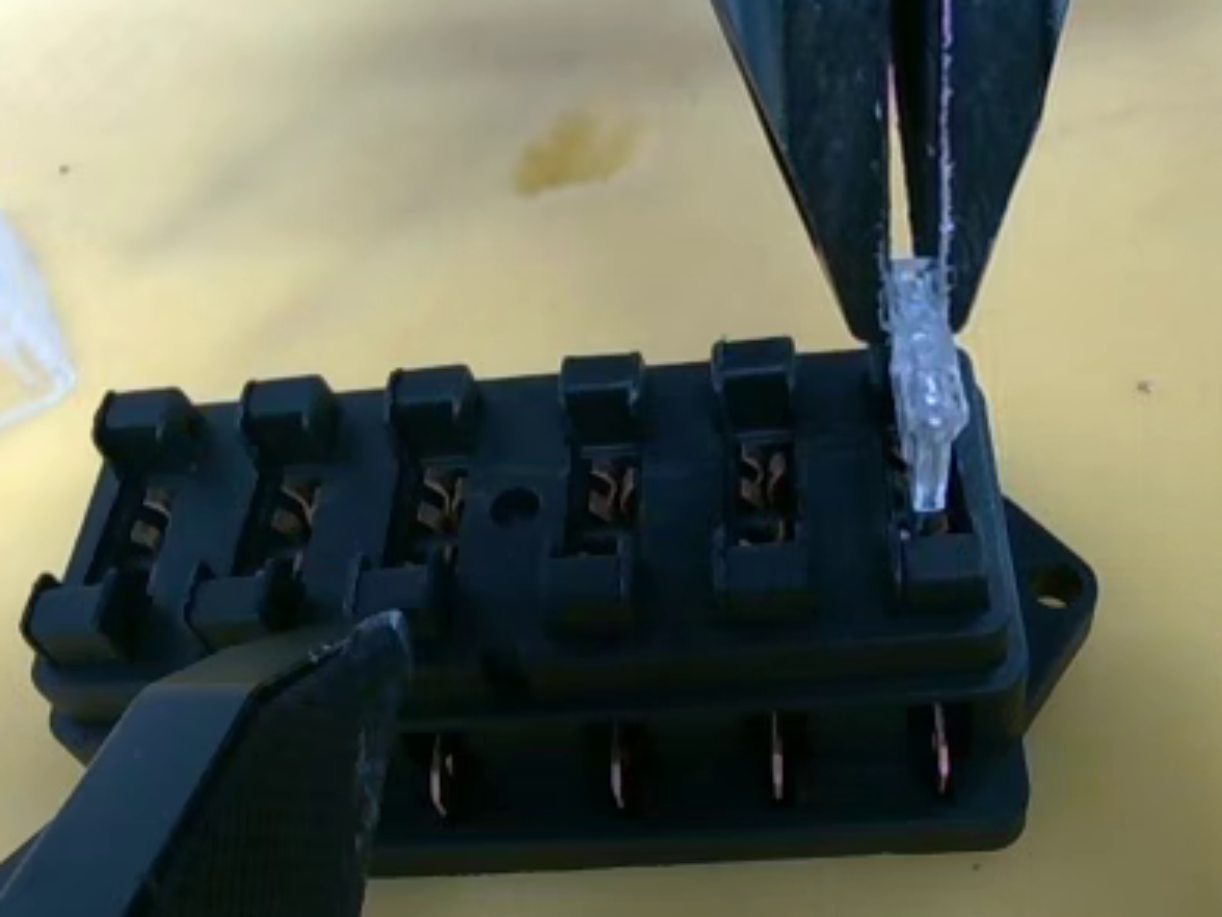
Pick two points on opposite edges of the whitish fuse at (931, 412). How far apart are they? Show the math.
Real size ≈ 2.0 cm
Endpoints: (911, 257), (944, 508)
Size in pixels = √((944 - 911)² + (508 - 257)²) = 253 px
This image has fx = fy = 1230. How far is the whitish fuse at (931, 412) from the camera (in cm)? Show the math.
Distance = focal length × real size / size in pixels = 1230 × 2.0 / 253 = 9.7 cm
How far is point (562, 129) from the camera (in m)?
0.18
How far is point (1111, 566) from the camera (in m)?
0.13
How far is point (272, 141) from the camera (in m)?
0.19
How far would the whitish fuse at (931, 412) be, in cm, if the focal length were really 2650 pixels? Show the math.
Distance = focal length × real size / size in pixels = 2650 × 2.0 / 253 = 20.9 cm
